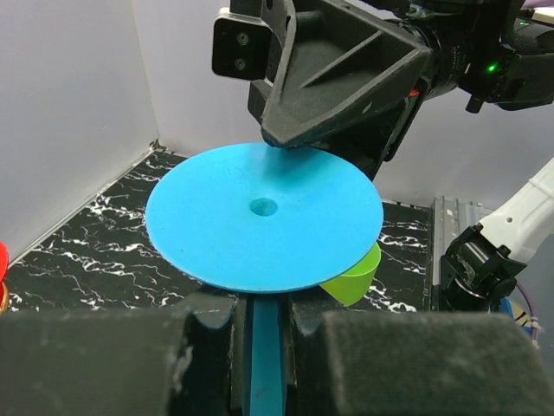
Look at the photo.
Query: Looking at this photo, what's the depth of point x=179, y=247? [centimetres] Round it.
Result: 9 cm
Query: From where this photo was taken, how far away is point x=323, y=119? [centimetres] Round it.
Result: 12 cm
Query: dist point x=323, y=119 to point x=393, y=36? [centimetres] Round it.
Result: 6 cm
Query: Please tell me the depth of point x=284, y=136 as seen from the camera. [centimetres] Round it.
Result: 12 cm
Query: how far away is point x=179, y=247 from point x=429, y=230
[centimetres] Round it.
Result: 68 cm
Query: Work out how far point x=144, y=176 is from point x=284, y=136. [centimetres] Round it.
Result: 77 cm
